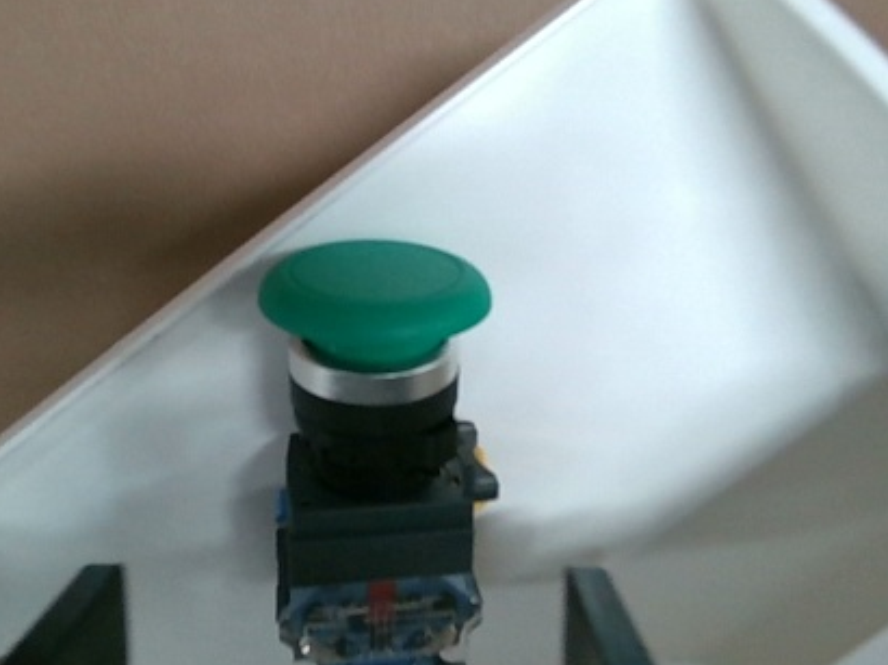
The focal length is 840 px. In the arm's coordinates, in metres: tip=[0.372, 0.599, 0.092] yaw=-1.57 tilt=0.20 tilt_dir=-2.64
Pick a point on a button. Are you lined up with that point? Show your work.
Button: pixel (373, 453)
Going straight down, the gripper lands at: (353, 579)
Offset right in the image: about 0.004 m
Offset up in the image: about 0.027 m
Image right, in the arm's axes = (cos(yaw), sin(yaw)) = (cos(-1.57), sin(-1.57)) = (0.001, -1.000)
Image up, in the arm's axes = (-sin(yaw), cos(yaw)) = (1.000, 0.001)
Move = offset right * image right + offset up * image up = 0.004 * (0.001, -1.000) + 0.027 * (1.000, 0.001) = (0.027, -0.004) m
Goal = tip + move = (0.372, 0.599) + (0.027, -0.004) = (0.399, 0.595) m
Length of the move = sqrt(0.027^2 + (-0.004)^2) = 0.027 m
Lined up (within 0.02 m)? 0.027 >= 0.02, so no
